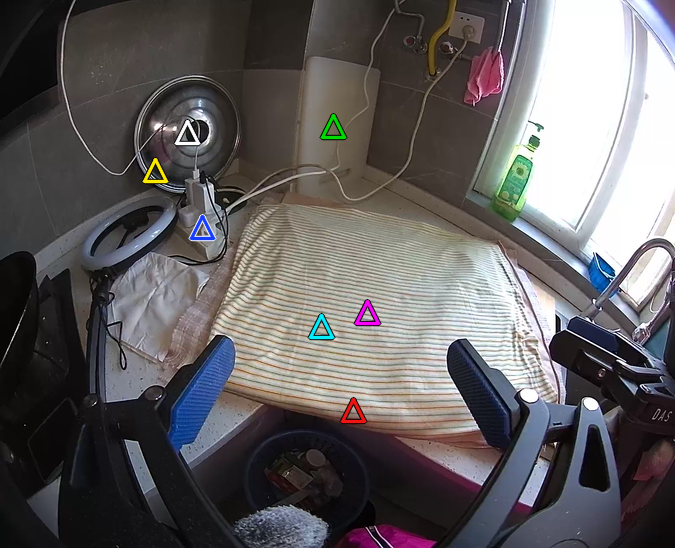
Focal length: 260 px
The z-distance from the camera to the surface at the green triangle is 59.0 centimetres.
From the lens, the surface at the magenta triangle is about 43.2 centimetres away.
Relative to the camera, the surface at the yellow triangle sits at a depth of 49.2 centimetres.
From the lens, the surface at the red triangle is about 28.9 centimetres away.
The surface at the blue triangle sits 44.8 centimetres from the camera.
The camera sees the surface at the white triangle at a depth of 51.1 centimetres.
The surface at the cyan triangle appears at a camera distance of 38.7 centimetres.
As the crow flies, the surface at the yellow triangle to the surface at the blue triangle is 25.8 centimetres.
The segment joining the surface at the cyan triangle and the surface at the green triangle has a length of 49.2 centimetres.
